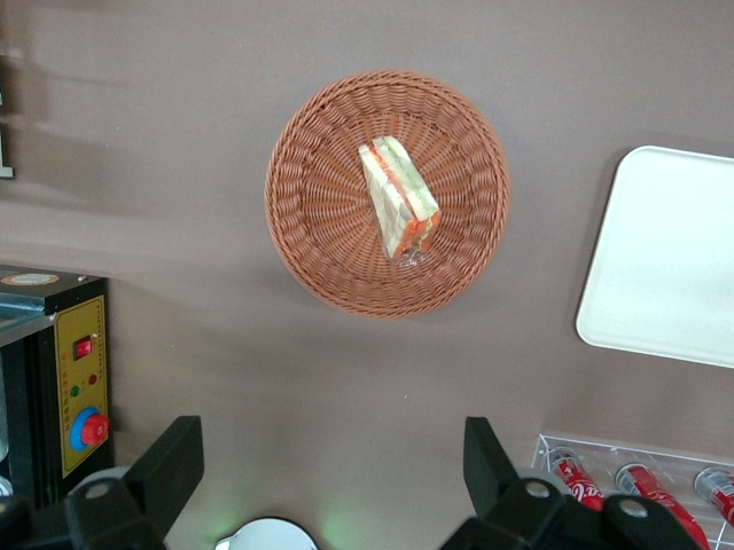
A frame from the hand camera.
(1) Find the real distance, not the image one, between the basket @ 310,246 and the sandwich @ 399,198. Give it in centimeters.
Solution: Approx. 16.4 cm.
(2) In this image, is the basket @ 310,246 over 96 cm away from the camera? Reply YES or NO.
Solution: NO.
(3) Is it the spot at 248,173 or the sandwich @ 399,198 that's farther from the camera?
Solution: The spot at 248,173.
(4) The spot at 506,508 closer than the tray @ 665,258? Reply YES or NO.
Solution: YES.
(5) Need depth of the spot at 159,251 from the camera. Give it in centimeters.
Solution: Approx. 61.8 cm.
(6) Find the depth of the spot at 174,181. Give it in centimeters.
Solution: Approx. 59.7 cm.
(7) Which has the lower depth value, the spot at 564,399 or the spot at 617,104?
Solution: The spot at 617,104.
